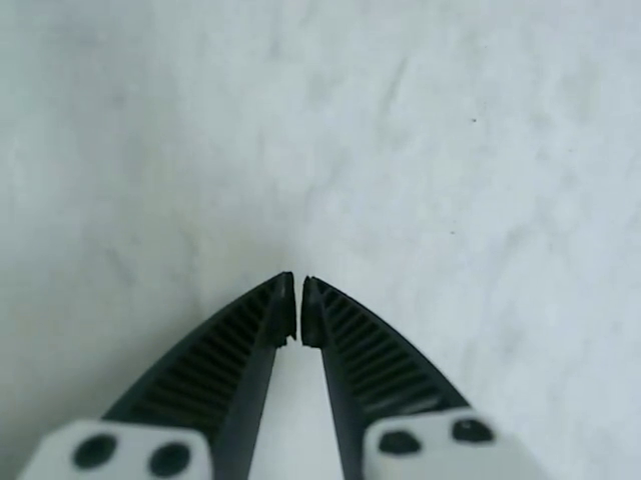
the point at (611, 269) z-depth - 14.2 cm
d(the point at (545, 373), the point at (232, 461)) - 9.8 cm
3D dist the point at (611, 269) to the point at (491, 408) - 5.8 cm
